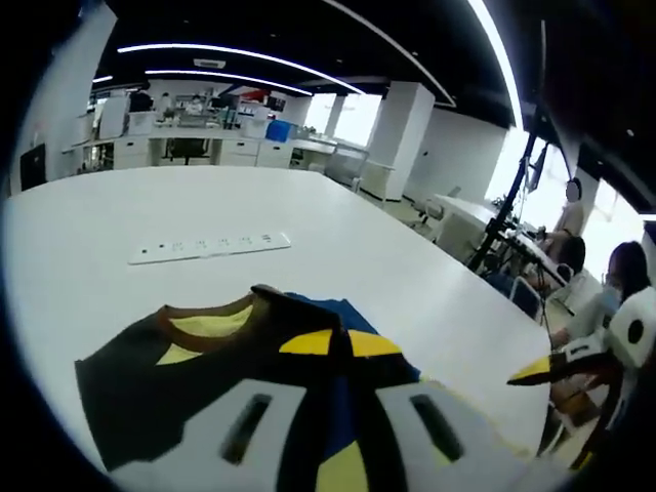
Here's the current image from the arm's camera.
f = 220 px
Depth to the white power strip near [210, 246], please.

12.6 inches

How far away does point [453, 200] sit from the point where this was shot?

87.2 inches

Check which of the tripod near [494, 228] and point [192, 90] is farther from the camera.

point [192, 90]

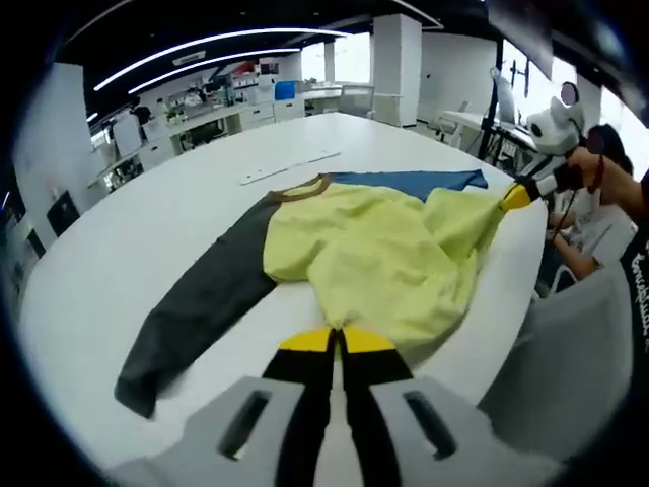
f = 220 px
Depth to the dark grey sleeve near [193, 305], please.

9.0 inches

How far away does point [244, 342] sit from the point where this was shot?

8.0 inches

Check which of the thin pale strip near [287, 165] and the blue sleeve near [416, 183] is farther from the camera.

the thin pale strip

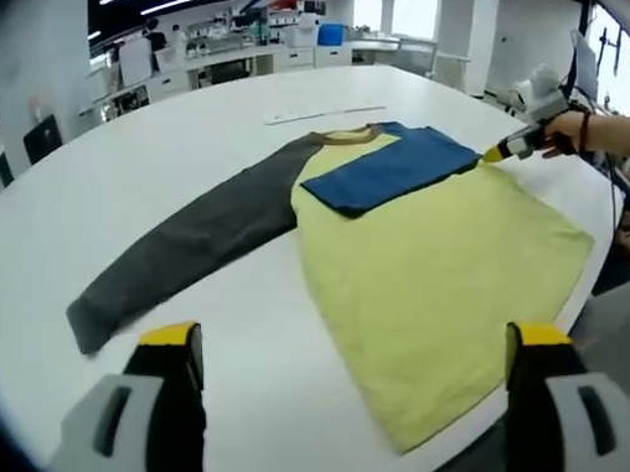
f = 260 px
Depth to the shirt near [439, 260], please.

9.4 inches

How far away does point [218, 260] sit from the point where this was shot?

10.0 inches

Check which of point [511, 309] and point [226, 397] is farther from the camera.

point [511, 309]

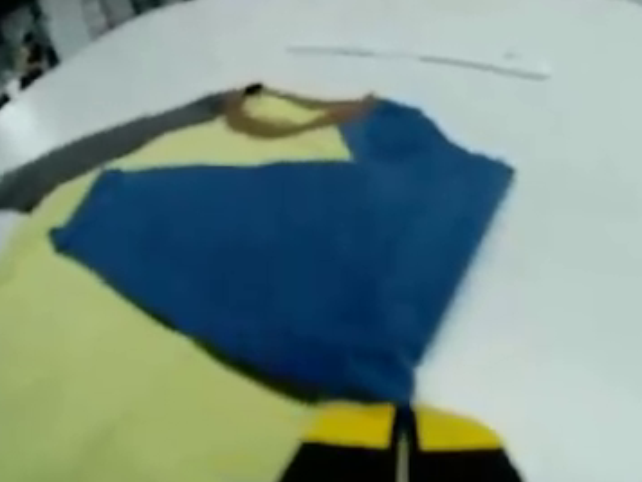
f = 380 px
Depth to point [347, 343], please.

5.3 inches

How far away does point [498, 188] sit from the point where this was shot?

7.0 inches

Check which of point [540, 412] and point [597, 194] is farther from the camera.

point [597, 194]

